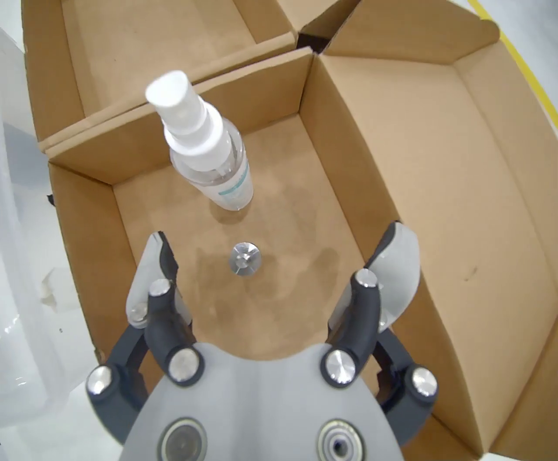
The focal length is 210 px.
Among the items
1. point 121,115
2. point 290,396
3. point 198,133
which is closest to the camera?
point 290,396

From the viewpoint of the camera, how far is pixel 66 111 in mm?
187

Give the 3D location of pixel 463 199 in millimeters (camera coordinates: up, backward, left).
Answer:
(21, -164, -160)

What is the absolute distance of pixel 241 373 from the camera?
5.6 centimetres

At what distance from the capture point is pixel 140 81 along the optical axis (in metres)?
0.216

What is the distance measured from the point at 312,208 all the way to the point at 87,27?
1.143 feet

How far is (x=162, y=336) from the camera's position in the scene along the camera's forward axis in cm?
6.8

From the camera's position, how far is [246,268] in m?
0.190

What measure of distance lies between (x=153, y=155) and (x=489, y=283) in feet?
1.014

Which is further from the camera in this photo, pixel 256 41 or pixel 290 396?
pixel 256 41

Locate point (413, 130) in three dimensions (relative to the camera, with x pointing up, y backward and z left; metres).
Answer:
(0.076, -0.160, -0.114)

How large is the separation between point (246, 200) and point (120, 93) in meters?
0.187

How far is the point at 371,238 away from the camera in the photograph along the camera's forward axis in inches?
6.94

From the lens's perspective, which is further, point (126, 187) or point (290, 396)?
point (126, 187)

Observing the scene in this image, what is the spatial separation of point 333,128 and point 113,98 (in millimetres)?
234

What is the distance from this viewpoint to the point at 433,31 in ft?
0.536

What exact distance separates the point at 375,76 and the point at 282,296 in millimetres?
205

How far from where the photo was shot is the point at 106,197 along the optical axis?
0.636ft

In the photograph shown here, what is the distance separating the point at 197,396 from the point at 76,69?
34.6cm

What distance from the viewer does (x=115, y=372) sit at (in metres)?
0.068

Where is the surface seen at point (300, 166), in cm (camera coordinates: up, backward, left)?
(5.8, -20.8, -2.8)

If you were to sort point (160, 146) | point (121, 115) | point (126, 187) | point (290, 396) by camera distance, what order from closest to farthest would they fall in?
point (290, 396), point (121, 115), point (160, 146), point (126, 187)
